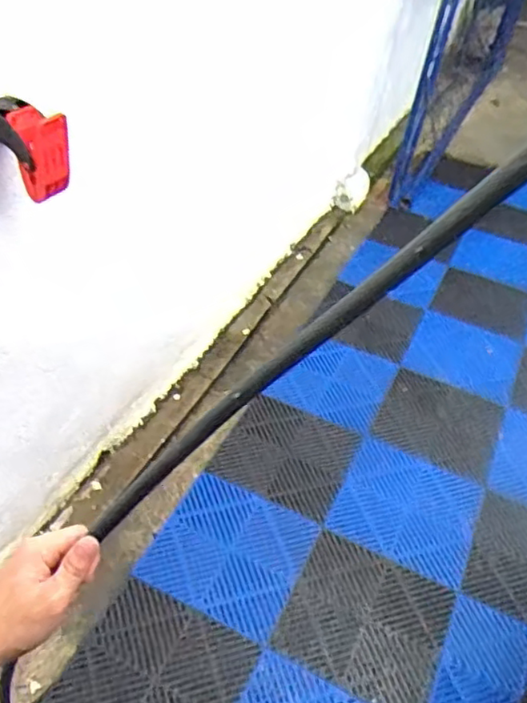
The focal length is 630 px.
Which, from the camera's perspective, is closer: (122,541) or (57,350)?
(57,350)

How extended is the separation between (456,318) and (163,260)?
4.341ft

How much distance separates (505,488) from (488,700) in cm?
63.6

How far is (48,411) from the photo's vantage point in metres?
1.457

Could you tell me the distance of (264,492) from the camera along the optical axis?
1.754 meters

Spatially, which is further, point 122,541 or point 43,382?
point 122,541

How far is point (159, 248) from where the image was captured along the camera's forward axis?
156.6 cm

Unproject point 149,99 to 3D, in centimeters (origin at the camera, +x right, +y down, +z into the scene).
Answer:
(-19.5, -42.8, 108.1)

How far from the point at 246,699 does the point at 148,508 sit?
0.531 m

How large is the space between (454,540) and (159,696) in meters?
0.887

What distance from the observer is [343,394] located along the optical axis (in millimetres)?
1981

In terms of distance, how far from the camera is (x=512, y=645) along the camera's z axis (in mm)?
1485

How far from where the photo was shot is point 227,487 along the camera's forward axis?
170.9 centimetres

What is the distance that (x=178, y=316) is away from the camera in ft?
5.943

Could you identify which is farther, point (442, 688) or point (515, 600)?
point (515, 600)

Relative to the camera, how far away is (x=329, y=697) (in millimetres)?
1381

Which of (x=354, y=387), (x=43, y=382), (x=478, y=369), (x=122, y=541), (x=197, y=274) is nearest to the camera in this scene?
(x=43, y=382)

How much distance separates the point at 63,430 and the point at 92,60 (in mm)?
927

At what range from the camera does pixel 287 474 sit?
5.942 ft

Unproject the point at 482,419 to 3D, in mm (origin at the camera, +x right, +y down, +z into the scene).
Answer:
(705, 223, 2062)

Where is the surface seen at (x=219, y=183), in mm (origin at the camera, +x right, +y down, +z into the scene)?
(-113, -428, 1627)

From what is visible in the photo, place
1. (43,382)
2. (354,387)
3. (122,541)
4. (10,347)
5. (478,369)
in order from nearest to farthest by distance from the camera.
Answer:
(10,347), (43,382), (122,541), (354,387), (478,369)

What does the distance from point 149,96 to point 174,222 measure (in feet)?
1.542
